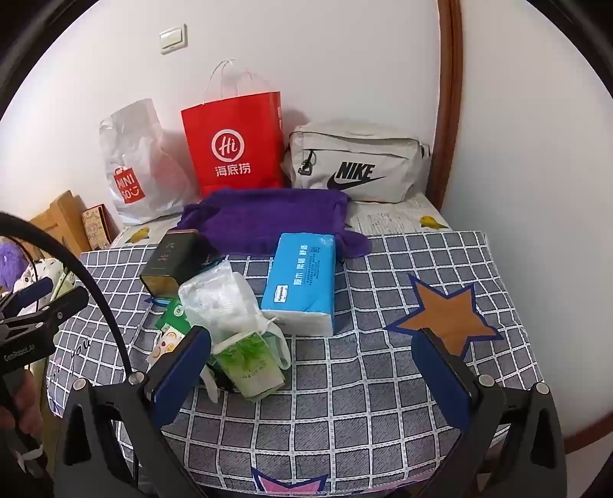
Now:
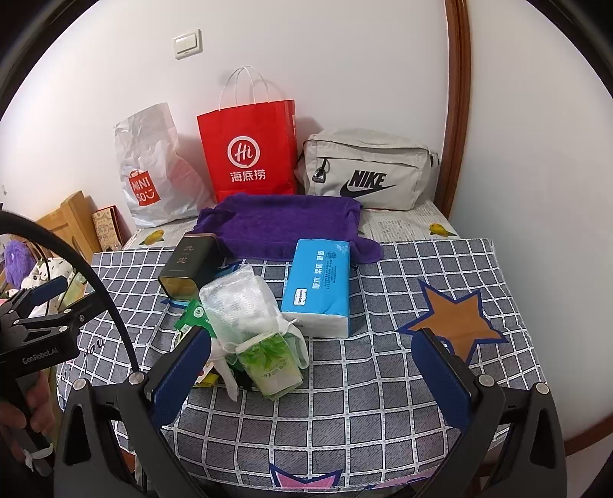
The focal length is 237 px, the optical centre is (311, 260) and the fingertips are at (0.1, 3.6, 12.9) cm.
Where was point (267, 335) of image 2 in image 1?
[244, 335]
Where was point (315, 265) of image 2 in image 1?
[298, 260]
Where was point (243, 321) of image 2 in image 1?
[222, 319]
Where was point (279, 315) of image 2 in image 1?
[259, 313]
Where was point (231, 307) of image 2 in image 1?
[210, 305]
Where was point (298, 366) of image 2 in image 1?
[279, 366]
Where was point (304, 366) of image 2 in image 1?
[285, 366]
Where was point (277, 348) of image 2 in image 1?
[256, 348]
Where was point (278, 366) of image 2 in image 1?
[258, 367]
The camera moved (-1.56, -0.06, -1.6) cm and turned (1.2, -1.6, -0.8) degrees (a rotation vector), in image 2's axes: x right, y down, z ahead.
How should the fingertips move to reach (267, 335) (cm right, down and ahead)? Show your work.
Match in image 1: (244, 335)
Lens distortion: too large to triangulate
Depth by eye ~ 25.2 cm
Right of the camera ~ -4.9 cm
Down from the camera ~ 8.4 cm
Offset = (right, down, depth) - fingertips = (-4.9, 8.4, 25.2) - (0.1, 3.6, 12.9) = (-5.0, 4.8, 12.3) cm
Is that point where the fingertips would close? no
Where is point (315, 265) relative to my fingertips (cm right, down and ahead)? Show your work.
Match in image 1: (298, 260)
Lens distortion: too large to triangulate
Depth by eye ~ 35.1 cm
Right of the camera = (x - centre x) * depth / focal length = (315 - 311) * 35.1 / 237 = 0.6 cm
Down from the camera = (y - centre y) * depth / focal length = (265 - 260) * 35.1 / 237 = 0.7 cm
Offset = (right, down, depth) - fingertips = (0.6, 0.7, 35.1) - (0.1, 3.6, 12.9) = (0.5, -2.9, 22.2) cm
Is that point where the fingertips would close? no
